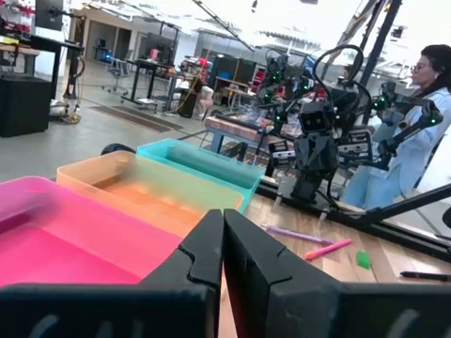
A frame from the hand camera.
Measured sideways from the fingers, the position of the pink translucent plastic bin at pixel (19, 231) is 24.0cm to the left.
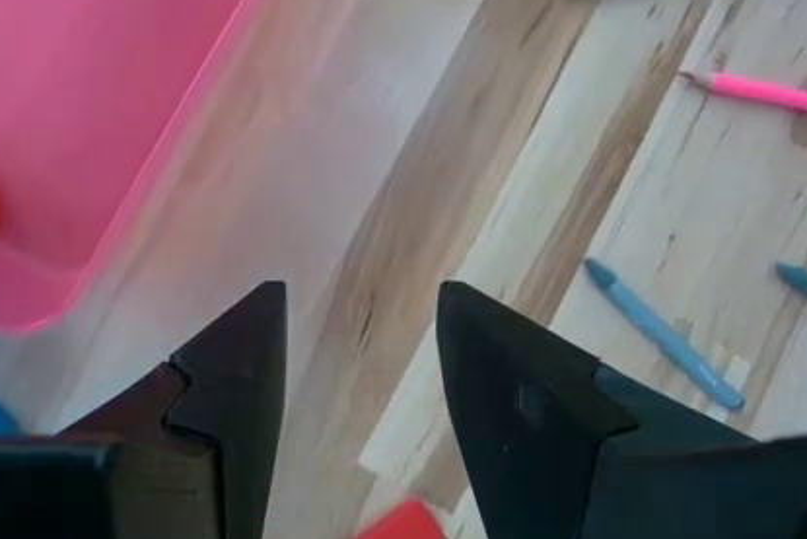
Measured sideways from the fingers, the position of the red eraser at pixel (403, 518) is 2.3cm to the right.
